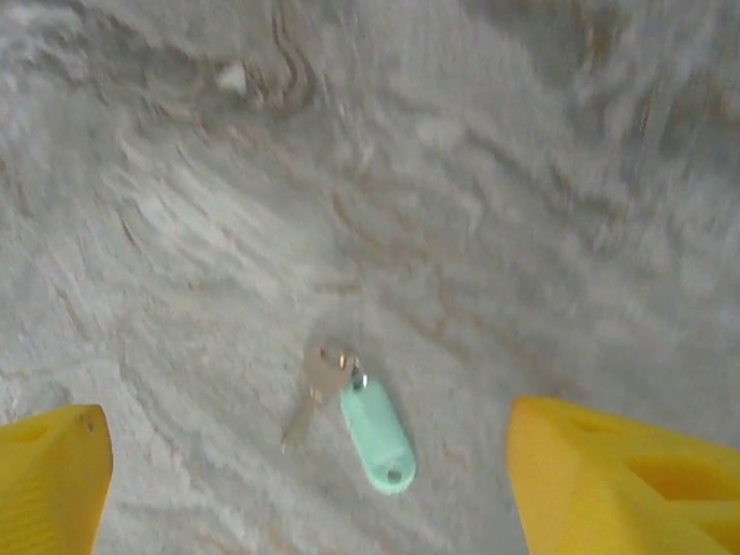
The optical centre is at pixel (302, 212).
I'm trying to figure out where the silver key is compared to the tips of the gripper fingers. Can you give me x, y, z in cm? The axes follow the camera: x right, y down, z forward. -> (1.3, 3.4, 17.4)
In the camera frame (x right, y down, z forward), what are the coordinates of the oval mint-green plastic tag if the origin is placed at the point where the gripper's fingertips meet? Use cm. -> (3.0, 5.7, 15.6)
